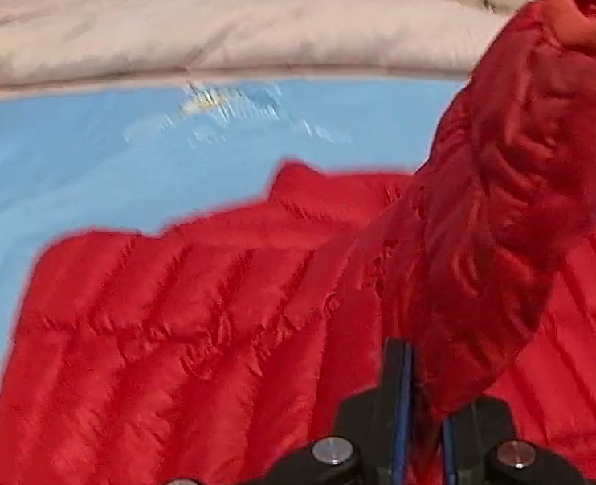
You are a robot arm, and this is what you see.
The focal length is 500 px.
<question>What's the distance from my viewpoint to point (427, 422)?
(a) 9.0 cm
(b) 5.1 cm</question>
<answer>a</answer>
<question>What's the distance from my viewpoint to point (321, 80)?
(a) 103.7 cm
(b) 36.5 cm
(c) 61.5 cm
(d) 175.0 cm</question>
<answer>c</answer>
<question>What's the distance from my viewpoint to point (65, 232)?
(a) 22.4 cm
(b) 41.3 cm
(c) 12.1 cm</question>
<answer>b</answer>
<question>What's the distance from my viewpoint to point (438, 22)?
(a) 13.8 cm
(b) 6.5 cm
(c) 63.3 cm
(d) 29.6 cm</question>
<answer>c</answer>
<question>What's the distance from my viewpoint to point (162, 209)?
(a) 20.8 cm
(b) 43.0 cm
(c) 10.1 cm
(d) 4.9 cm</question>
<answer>b</answer>
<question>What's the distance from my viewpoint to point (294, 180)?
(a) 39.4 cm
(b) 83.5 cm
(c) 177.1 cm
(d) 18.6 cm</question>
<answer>a</answer>
